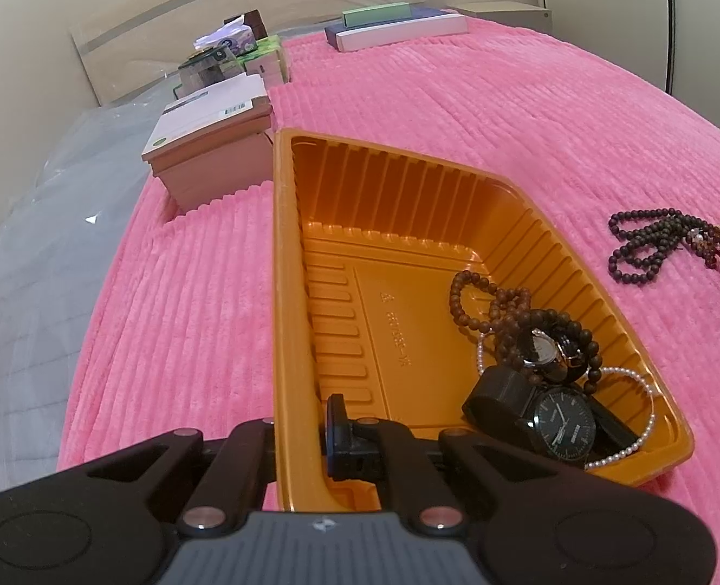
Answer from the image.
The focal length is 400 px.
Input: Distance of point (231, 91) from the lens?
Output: Roughly 0.497 meters.
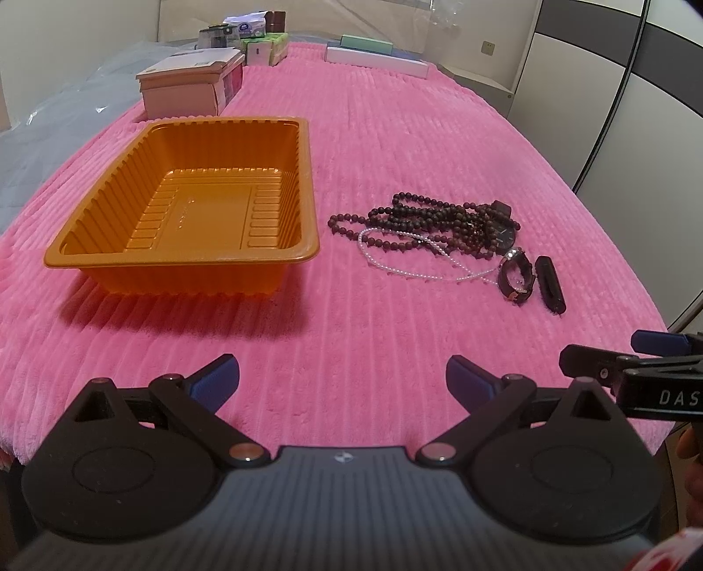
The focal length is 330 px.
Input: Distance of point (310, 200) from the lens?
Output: Roughly 0.247 meters.
